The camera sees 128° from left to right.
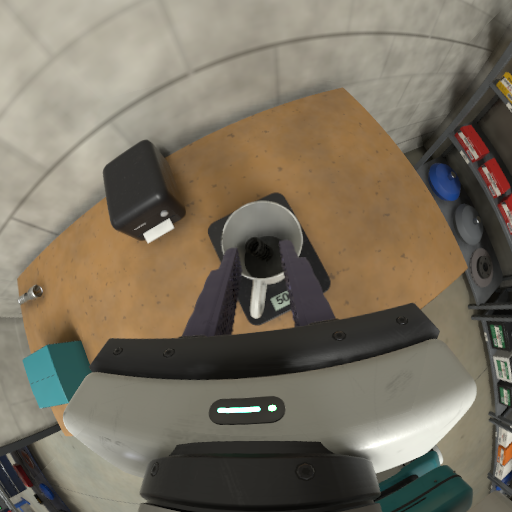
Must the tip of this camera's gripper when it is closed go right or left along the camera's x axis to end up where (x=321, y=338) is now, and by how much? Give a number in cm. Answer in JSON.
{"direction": "right", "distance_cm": 1.7}

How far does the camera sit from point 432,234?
413 mm

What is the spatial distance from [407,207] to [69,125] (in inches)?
29.42

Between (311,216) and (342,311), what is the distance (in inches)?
7.77

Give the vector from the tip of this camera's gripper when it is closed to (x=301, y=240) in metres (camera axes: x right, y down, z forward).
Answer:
(0.051, -0.019, 0.063)

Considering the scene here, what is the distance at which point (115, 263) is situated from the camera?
1.568 ft

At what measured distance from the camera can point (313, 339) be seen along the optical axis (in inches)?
2.72

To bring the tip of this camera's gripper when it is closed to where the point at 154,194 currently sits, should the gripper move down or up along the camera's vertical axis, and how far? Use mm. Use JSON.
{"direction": "up", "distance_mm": 104}

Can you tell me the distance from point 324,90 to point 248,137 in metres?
0.31

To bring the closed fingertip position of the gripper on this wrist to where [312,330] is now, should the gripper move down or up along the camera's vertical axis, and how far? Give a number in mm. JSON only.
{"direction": "down", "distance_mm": 25}

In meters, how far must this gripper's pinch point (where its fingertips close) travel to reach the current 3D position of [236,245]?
0.15

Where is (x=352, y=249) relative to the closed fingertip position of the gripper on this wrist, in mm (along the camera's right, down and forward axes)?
(188, -13, 220)

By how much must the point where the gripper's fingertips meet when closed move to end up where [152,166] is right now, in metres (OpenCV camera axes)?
(-0.192, -0.163, 0.158)

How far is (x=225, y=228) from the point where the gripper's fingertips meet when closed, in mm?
95

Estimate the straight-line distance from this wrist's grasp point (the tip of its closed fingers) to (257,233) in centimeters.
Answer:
20.0

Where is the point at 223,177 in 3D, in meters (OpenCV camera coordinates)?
(-0.072, -0.174, 0.486)

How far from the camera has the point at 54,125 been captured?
0.907ft

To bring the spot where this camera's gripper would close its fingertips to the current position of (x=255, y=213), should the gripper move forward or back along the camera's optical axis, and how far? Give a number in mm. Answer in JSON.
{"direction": "forward", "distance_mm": 111}

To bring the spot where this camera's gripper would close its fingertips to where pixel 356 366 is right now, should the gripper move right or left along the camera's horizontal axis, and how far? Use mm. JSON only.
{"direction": "right", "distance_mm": 24}

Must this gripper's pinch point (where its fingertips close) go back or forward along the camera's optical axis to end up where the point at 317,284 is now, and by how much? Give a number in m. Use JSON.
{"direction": "back", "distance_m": 0.087}
